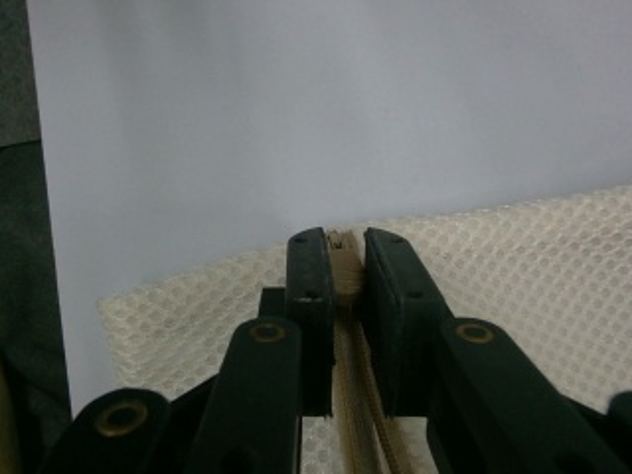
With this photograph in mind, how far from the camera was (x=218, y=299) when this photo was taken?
0.120m

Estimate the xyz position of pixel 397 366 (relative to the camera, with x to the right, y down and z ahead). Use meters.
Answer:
(0.014, 0.022, 0.074)

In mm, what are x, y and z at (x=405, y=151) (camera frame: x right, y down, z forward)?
(31, -30, 149)

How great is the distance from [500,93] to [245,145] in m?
0.092

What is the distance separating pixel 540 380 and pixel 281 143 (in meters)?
0.113

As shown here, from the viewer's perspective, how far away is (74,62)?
15.5 centimetres

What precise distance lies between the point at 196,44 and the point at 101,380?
12.0cm

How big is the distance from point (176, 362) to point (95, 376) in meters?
0.034

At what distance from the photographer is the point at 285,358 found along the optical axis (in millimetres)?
63

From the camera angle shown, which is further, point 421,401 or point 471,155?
point 471,155

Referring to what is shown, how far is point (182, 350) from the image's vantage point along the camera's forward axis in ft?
0.385

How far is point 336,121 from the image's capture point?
151mm

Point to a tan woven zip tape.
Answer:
(344, 287)

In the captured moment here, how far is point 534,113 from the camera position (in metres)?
0.152

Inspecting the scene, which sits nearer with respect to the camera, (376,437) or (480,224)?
(376,437)

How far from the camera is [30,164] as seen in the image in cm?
23.7

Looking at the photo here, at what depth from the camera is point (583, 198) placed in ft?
0.472
